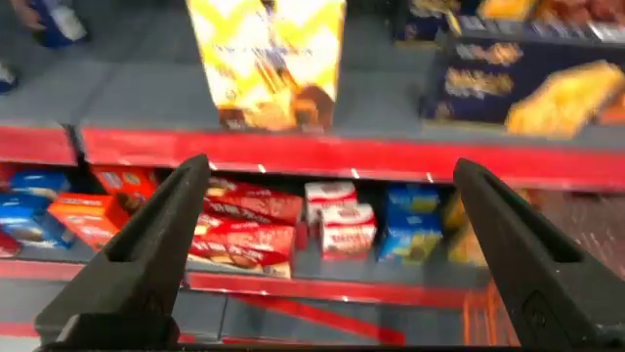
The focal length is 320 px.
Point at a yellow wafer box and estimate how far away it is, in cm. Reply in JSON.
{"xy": [266, 64], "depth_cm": 26.3}
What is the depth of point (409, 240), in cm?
58.8
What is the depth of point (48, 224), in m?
0.61
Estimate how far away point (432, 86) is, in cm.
31.2
